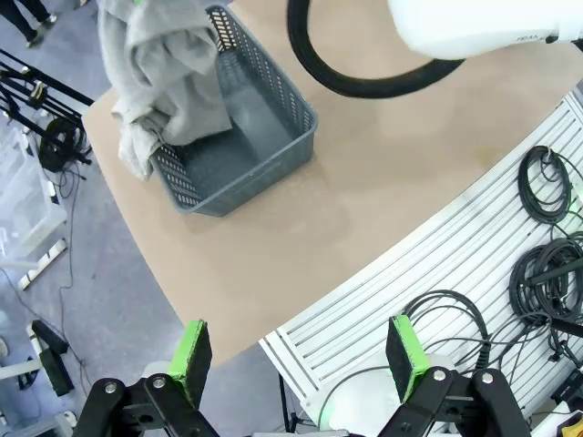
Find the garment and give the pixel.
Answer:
(165, 64)

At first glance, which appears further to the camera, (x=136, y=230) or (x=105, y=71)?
(x=105, y=71)

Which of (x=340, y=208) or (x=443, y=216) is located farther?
(x=443, y=216)

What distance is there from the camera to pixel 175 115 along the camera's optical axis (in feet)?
1.46

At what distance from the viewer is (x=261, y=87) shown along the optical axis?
55.3 cm

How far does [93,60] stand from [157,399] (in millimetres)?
2316

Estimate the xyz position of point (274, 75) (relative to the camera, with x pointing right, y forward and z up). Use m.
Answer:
(-0.023, 0.454, 0.214)

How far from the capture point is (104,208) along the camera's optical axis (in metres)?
1.54

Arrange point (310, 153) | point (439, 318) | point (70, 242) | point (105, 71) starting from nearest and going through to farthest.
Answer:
point (310, 153) < point (439, 318) < point (70, 242) < point (105, 71)

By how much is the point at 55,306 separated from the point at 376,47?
197.2cm

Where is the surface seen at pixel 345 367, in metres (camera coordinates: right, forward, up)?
(0.114, 0.619, -0.302)

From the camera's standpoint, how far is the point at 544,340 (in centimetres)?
56.9

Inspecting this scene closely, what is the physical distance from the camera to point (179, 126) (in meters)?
0.46

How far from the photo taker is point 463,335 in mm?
600

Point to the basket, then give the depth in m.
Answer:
(274, 137), 0.542 m

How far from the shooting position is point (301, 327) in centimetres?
64.3

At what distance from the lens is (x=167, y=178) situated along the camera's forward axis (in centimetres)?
43.6

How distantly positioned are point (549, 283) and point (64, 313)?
2.12 meters

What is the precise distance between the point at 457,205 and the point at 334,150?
0.31 meters
